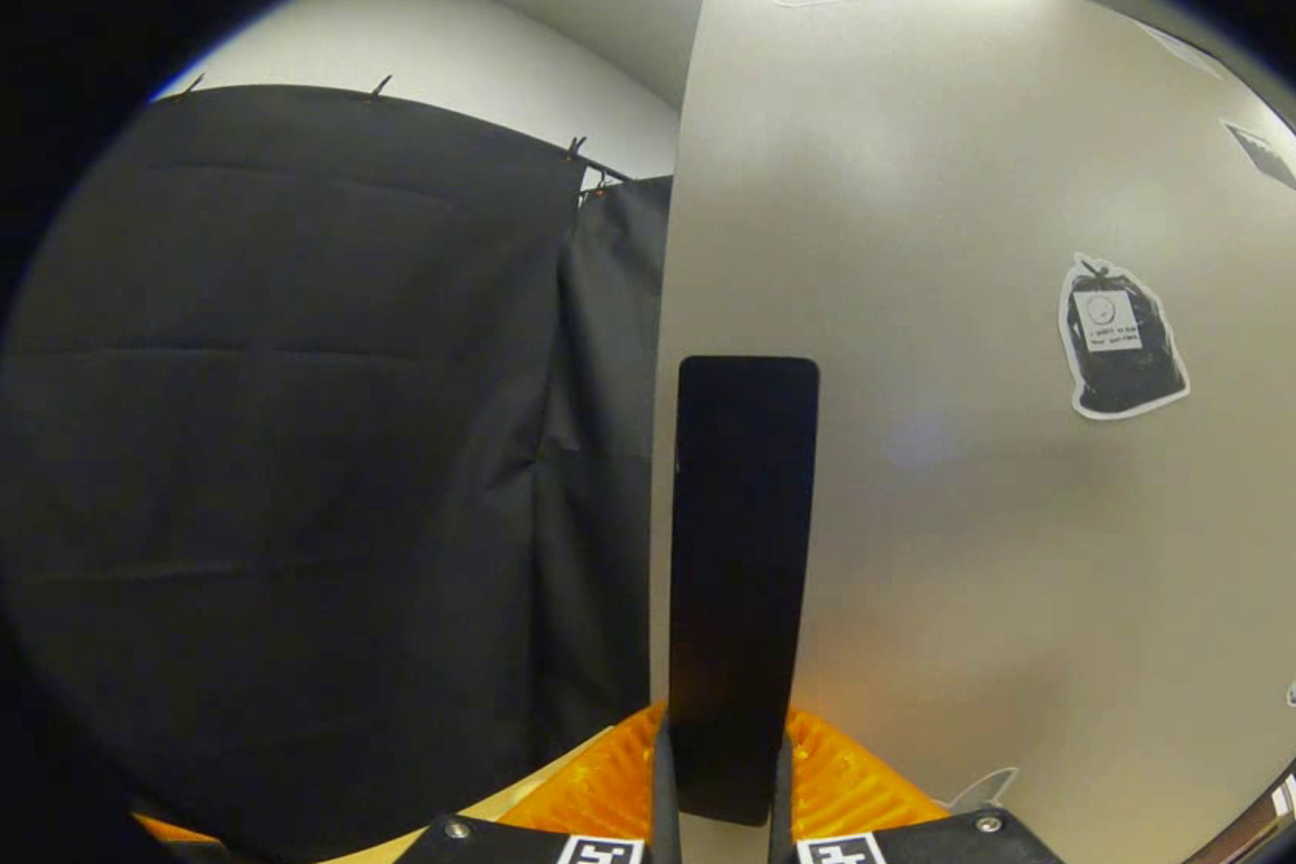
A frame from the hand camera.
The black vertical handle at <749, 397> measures 3.3 centimetres across.
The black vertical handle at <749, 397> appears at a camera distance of 11.6 centimetres.
